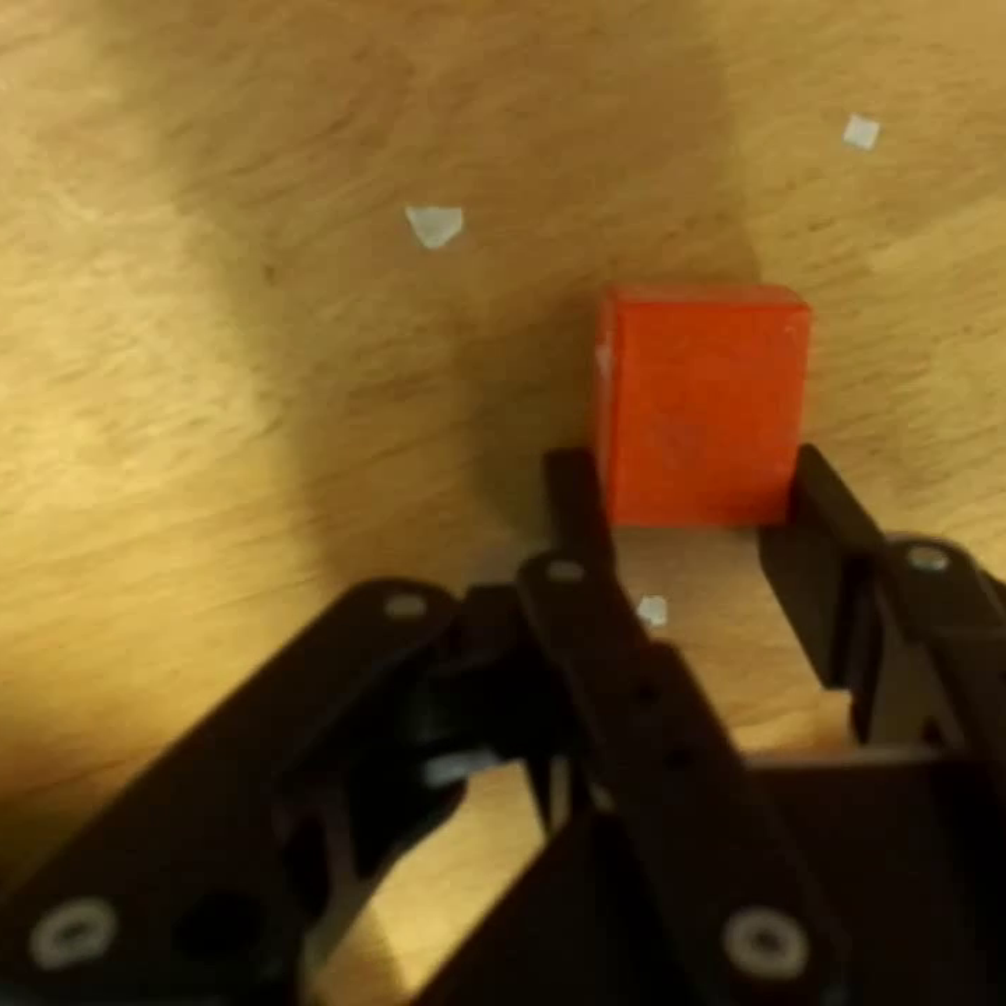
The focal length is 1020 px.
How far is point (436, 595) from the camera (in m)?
0.119
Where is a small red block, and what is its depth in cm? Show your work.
Pixel: (702, 344)
Opposite edges: (702, 287), (702, 524)
Size in the image = 524 - 287 = 237 px
True size ≈ 3.4 cm
Distance from the camera = focal length · true size / size in the image = 1020 · 3.4 / 237 = 14.6 cm
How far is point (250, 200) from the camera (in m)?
0.152
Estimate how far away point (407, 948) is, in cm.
19.3
